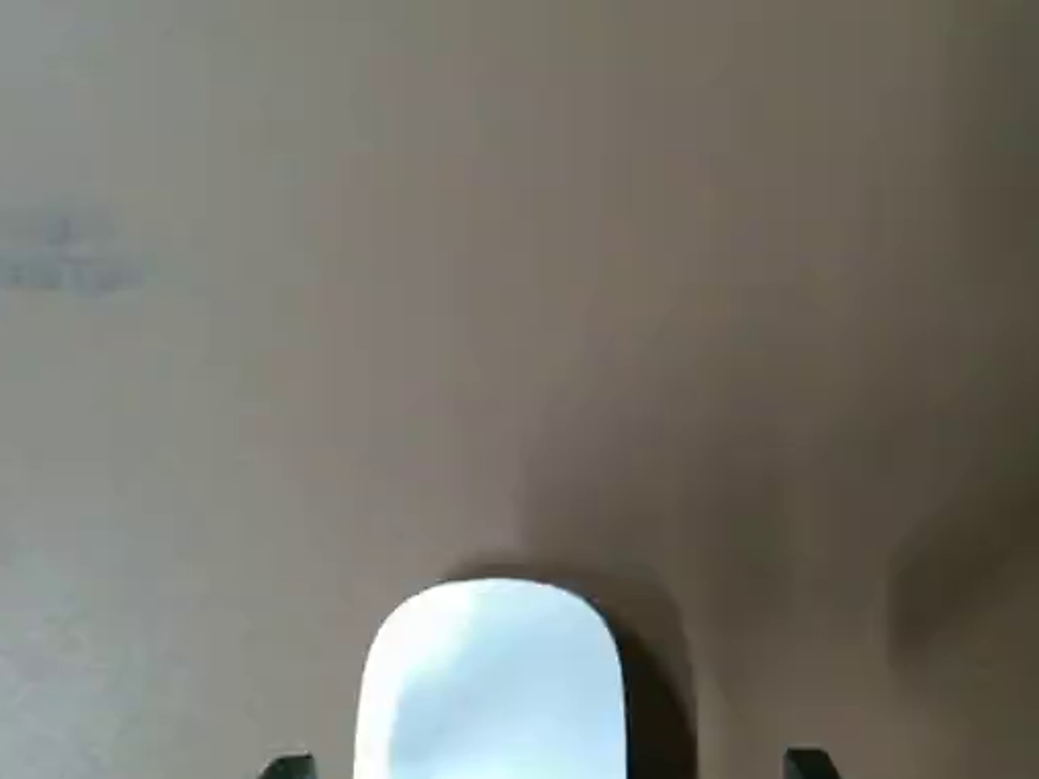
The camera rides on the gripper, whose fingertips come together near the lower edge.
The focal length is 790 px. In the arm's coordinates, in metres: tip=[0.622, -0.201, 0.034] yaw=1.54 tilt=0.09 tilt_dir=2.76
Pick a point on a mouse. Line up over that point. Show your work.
Mouse: pixel (491, 757)
Spot straight below the gripper: (559, 745)
Gap right in the picture ≈ -0.014 m
Gap up in the picture ≈ -0.002 m
Picture right, in the arm's axes = (cos(yaw), sin(yaw)) = (cos(1.54), sin(1.54)) = (0.031, 1.000)
Picture up, in the arm's axes = (-sin(yaw), cos(yaw)) = (-1.000, 0.031)
Move = gap right × picture right + gap up × picture up = -0.014 × (0.031, 1.000) + (-0.002) × (-1.000, 0.031) = (0.002, -0.014) m
Target = tip + move = (0.622, -0.201) + (0.002, -0.014) = (0.624, -0.215) m
Length of the move = √(0.002² + (-0.014)²) = 0.014 m
Lined up already (within 0.02 m)? 0.014 < 0.02, so yes
